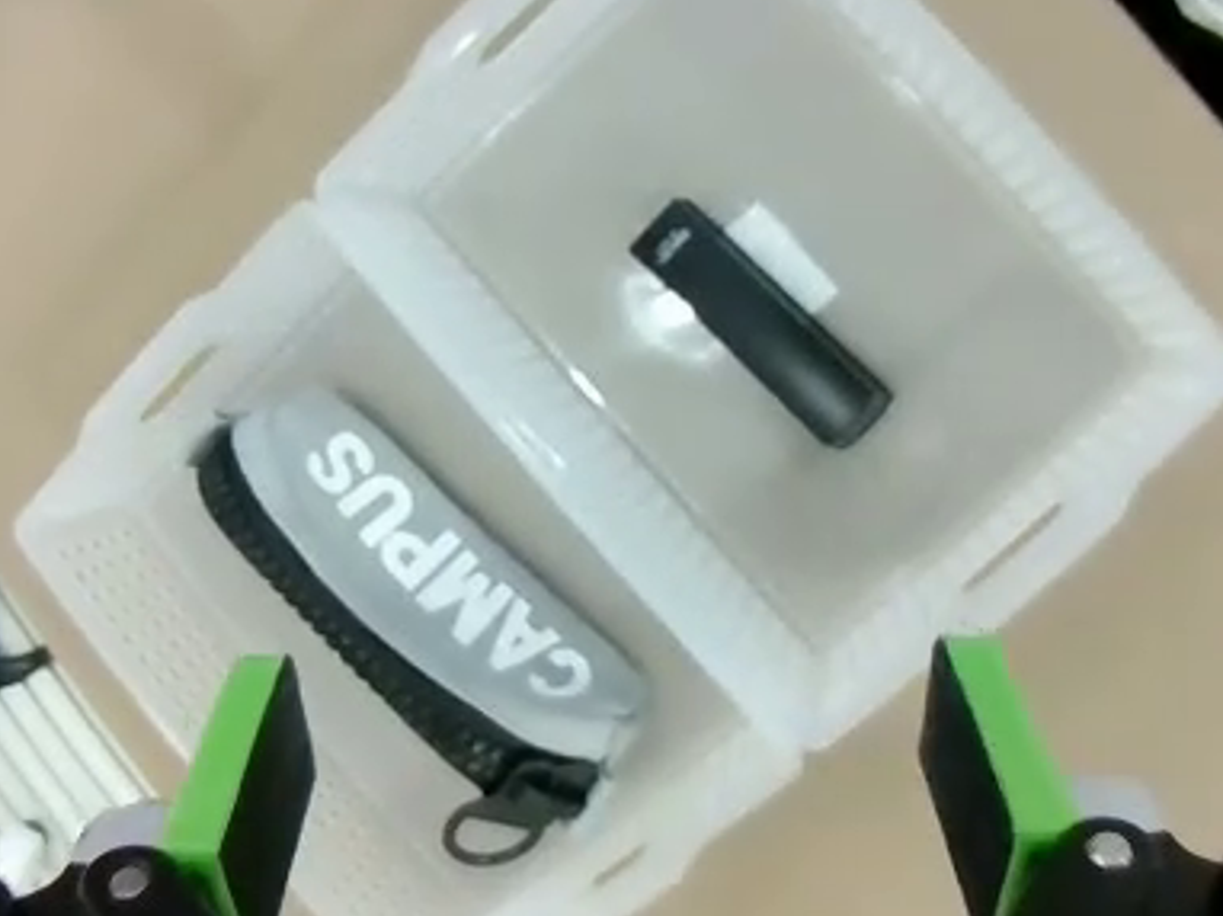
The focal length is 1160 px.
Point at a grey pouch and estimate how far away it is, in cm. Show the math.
Pixel: (488, 664)
Edge pixels: (288, 399), (579, 813)
Span in pixels = sqrt((579 - 288)^2 + (813 - 399)^2) = 506 px
Real span: about 20.4 cm
Depth = focal length * real span / span in pixels = 1160 * 20.4 / 506 = 46.8 cm
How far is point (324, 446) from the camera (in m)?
0.469
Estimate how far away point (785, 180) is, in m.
0.471
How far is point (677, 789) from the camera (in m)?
0.467
